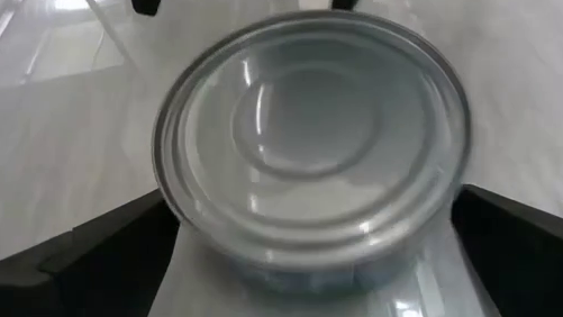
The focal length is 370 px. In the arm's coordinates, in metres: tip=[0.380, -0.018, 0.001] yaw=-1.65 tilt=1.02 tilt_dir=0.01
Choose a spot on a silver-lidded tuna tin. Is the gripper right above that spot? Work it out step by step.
Silver-lidded tuna tin: pixel (299, 173)
Spot straight below the gripper: (319, 200)
Error right in the picture ≈ -0.004 m
Error up in the picture ≈ -0.006 m (as if seen from straight overhead; perspective puts the point's pixel above the landing spot)
Picture right, in the arm's axes = (cos(yaw), sin(yaw)) = (cos(-1.65), sin(-1.65)) = (-0.079, -0.997)
Picture up, in the arm's axes = (-sin(yaw), cos(yaw)) = (0.997, -0.079)
Move = error right × picture right + error up × picture up = -0.004 × (-0.079, -0.997) + (-0.006) × (0.997, -0.079) = (-0.006, 0.004) m
Target = tip + move = (0.380, -0.018) + (-0.006, 0.004) = (0.374, -0.014) m
Length of the move = √((-0.006)² + 0.004²) = 0.007 m
Lined up (within 0.02 m)? 0.007 < 0.02, so yes
